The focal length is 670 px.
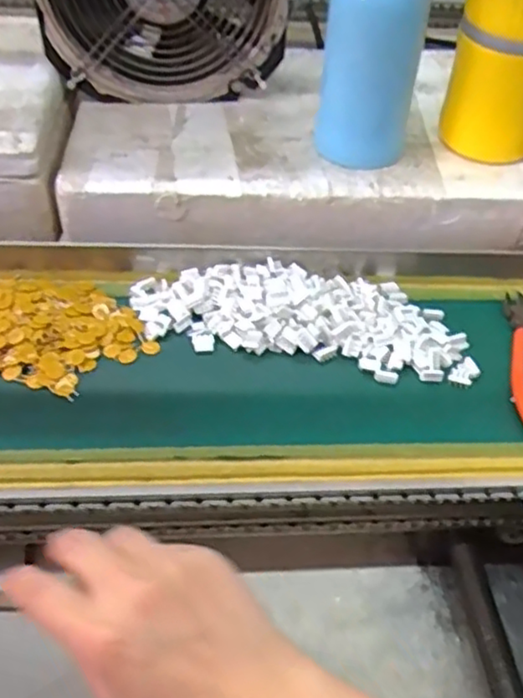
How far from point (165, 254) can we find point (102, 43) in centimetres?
20.2

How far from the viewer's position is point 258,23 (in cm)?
58.6

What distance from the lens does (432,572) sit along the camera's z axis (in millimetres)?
507

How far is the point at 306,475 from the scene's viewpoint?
16.88 inches

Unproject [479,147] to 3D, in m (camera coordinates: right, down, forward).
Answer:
(0.193, -0.179, 0.589)

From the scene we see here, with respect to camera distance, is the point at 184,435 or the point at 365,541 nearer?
the point at 184,435

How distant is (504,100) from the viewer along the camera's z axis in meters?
0.550

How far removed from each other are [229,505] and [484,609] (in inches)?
7.42

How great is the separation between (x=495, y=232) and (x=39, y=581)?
467mm

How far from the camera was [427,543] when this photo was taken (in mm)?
517

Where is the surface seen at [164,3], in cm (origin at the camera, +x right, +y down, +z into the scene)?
(-8.2, -29.1, 56.1)

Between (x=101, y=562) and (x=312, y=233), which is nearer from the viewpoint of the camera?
(x=101, y=562)

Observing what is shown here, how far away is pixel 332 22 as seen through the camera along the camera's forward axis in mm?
503

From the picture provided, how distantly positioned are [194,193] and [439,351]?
0.770 ft

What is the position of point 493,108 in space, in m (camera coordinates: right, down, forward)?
(0.195, -0.202, 0.557)

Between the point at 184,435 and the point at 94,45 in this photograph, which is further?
the point at 94,45

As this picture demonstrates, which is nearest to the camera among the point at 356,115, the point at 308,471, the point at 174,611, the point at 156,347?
the point at 174,611

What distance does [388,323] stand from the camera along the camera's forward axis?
1.656ft

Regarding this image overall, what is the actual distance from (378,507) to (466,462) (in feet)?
0.212

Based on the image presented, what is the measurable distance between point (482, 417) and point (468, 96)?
0.894 ft

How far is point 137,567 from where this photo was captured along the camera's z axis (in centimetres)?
29.5

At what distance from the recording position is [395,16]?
499 mm

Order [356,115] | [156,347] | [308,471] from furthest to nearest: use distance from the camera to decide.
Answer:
1. [356,115]
2. [156,347]
3. [308,471]
